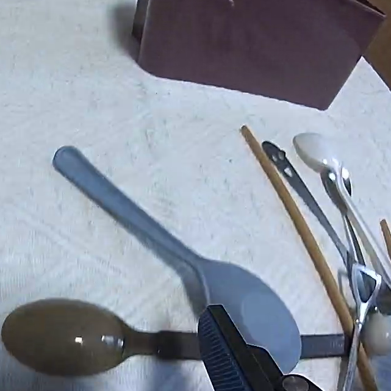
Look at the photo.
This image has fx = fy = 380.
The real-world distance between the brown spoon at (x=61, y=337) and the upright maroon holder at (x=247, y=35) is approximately 22 centimetres.
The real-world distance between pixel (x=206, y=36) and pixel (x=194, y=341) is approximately 19 centimetres.
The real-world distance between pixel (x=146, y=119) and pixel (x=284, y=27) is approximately 12 centimetres.
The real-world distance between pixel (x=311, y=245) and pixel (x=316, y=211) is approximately 3 centimetres.
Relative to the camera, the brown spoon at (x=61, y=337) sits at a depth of 13 centimetres.
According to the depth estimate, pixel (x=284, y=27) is 25 centimetres from the camera.
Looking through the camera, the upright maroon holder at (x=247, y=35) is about 25 centimetres away.
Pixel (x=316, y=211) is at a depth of 23 centimetres.
